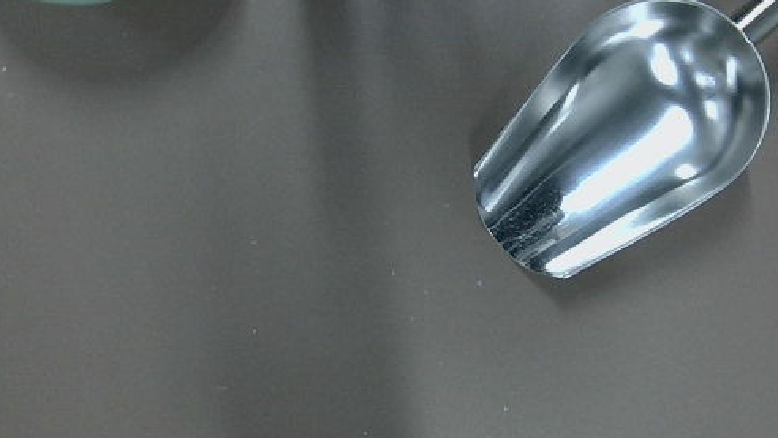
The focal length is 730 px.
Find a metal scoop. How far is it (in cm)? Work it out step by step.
Position in the image: (630, 138)
Endpoints: (632, 2), (764, 134)
Apparent span = √((764 − 632)² + (134 − 2)²) = 187 px
Physical span ≈ 8.5 cm
Distance = focal length × physical span / apparent span = 730 × 8.5 / 187 = 33.2 cm
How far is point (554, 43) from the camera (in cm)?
37.3
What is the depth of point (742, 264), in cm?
36.3
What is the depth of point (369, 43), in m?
0.373
